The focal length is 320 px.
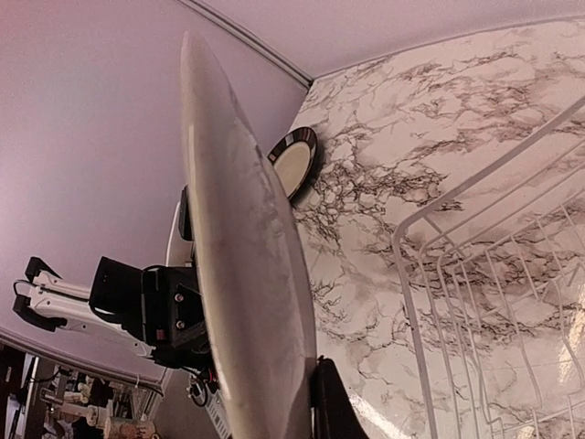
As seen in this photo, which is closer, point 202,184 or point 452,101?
point 202,184

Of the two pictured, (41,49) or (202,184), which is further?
(41,49)

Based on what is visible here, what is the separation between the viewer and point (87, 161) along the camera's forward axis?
0.651m

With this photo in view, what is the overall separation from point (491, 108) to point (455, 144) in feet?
0.243

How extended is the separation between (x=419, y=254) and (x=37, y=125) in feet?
2.728

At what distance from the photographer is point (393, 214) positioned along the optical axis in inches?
16.47

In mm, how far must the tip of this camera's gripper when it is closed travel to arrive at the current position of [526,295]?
248

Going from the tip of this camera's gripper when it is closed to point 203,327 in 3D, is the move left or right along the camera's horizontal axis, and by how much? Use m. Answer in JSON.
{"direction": "left", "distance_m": 0.061}

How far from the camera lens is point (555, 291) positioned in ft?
0.687

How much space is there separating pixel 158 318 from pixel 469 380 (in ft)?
0.968

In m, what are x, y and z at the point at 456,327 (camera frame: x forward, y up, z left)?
(0.276, -0.113, -0.175)

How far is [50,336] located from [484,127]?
103.3cm

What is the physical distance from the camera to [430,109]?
1.421 ft

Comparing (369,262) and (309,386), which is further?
(369,262)

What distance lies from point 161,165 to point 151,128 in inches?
3.81

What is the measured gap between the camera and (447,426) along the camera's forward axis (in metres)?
0.234

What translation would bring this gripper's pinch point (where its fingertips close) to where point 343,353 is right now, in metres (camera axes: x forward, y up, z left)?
(0.291, -0.127, -0.076)

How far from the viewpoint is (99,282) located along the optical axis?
27.2cm

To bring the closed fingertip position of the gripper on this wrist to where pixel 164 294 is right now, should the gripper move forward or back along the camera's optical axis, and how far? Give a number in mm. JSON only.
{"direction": "forward", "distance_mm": 152}

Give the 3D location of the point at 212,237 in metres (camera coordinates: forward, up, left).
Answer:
(0.061, -0.004, 0.014)

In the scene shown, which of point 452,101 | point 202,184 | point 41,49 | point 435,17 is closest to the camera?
point 202,184

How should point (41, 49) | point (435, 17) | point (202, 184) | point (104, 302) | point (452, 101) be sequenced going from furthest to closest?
point (41, 49), point (435, 17), point (452, 101), point (104, 302), point (202, 184)

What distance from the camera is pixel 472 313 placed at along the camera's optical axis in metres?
0.274

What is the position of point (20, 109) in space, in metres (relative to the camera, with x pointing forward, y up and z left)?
(0.543, 0.260, 0.639)

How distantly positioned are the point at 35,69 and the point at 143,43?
0.959 ft

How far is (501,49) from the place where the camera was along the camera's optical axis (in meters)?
0.349

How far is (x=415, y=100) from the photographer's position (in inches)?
18.48
